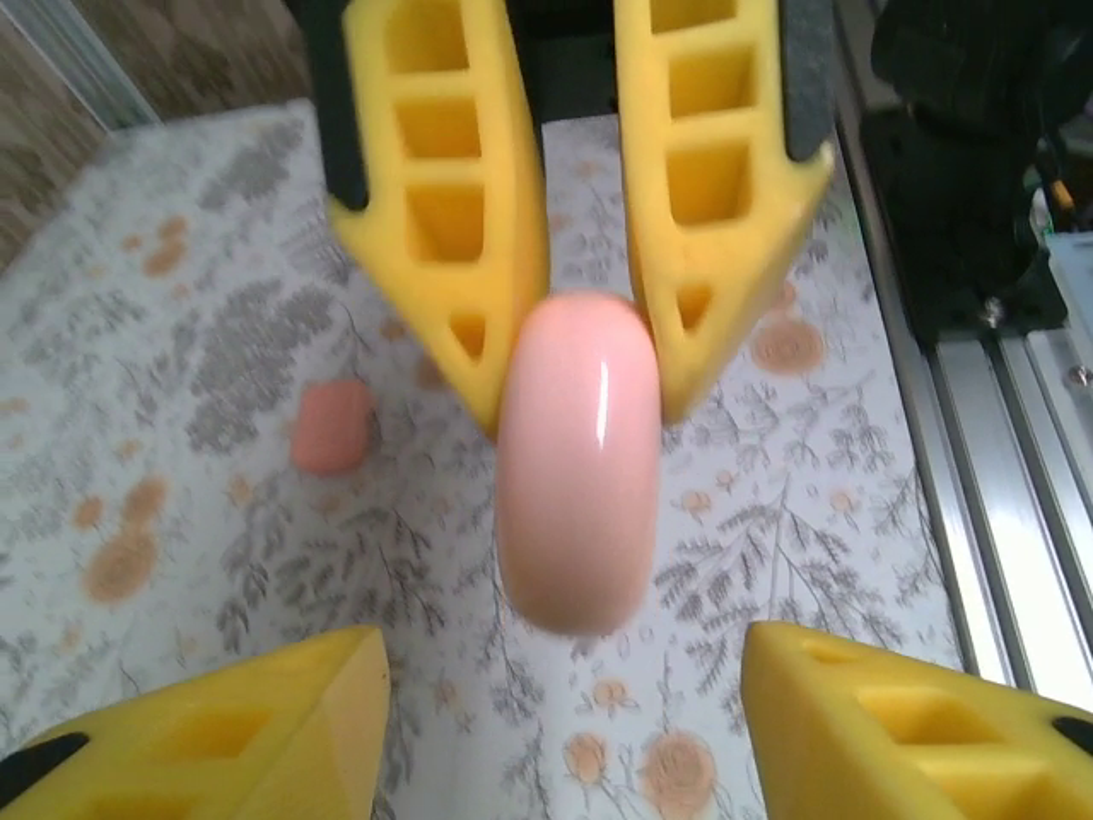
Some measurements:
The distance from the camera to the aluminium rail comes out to two hundred ninety-seven millimetres.
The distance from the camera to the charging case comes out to seventy-seven millimetres.
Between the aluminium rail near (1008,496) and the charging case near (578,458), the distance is three hundred one millimetres.
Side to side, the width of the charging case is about twenty millimetres.
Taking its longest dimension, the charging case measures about forty-four millimetres.
